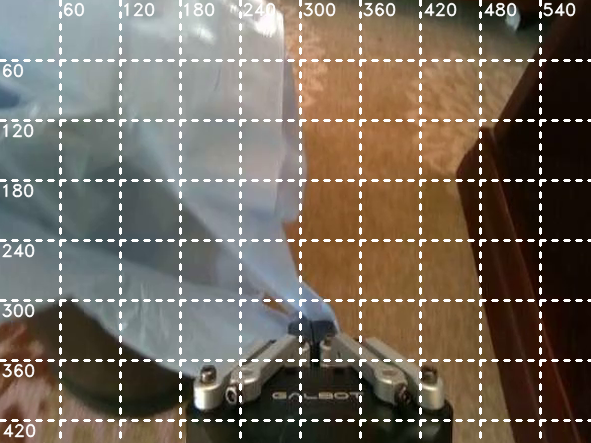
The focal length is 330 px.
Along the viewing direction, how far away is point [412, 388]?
approximately 121 millimetres

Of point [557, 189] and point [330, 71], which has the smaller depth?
point [557, 189]

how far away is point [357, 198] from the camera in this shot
approximately 484 millimetres

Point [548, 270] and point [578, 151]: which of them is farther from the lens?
point [578, 151]

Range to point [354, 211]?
approximately 473 millimetres

